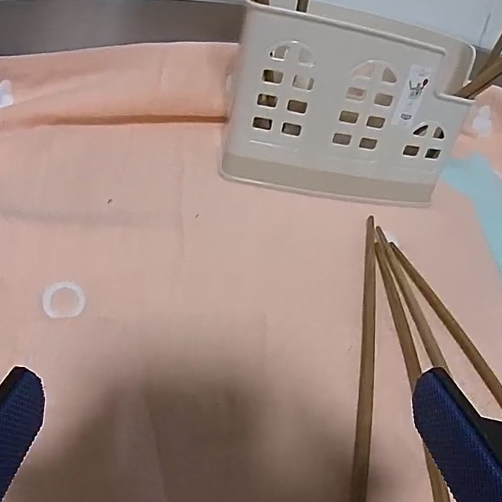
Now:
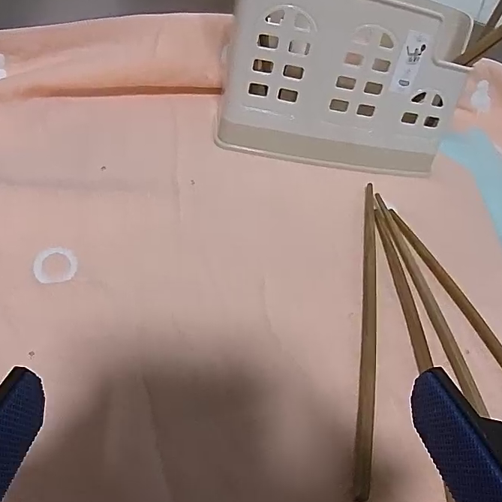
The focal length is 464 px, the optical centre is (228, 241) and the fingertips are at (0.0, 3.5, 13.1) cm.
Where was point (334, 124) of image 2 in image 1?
[336, 157]
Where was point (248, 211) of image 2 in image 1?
[251, 245]
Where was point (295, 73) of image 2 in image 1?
[298, 107]
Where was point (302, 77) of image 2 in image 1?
[306, 112]
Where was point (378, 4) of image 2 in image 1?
[381, 39]
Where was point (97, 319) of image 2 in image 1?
[105, 353]
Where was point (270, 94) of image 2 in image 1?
[274, 128]
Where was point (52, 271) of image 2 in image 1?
[61, 305]
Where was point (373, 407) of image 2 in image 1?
[369, 439]
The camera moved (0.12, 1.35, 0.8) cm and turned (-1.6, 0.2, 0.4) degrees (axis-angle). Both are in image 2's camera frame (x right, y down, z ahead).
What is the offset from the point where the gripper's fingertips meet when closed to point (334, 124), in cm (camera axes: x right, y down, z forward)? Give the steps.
Same point in image 1: (336, 157)
Lens distortion: too large to triangulate
Depth ≈ 33.9 cm
Right of the camera ≈ 8.1 cm
Down from the camera ≈ -9.0 cm
From the fingertips = (right, down, depth) − fingertips = (8.1, -9.0, 33.9) − (0.0, 3.5, 13.1) = (8.1, -12.5, 20.8) cm
Between the fingers? no
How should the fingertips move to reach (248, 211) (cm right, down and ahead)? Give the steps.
Same point in image 1: (251, 245)
Lens distortion: small
Corrected for the turn = (251, 245) rotated by (1.6, -0.2, -0.4) degrees = (249, 232)
Disparity in y = 232 − 211 = 21 px
Pixels from centre = 232 − 241 = -9 px
Depth = (focal length × move down − pixels from centre × move ahead) ÷ disparity = (464 × 1.35 − (-9) × 0.8) ÷ 21 = (626.4 − (-7.2)) ÷ 21 = 633.6 ÷ 21 = 30.2 cm
Right of the camera = (x − centre x) × depth ÷ focal length = (248 − 228) × 30.2 ÷ 464 = 1.3 cm
Down from the camera = (y − centre y) × depth ÷ focal length = (211 − 241) × 30.2 ÷ 464 = -2.0 cm
From the fingertips = (right, down, depth) − fingertips = (1.3, -2.0, 30.2) − (0.0, 3.5, 13.1) = (1.3, -5.5, 17.1) cm
Between the fingers? no
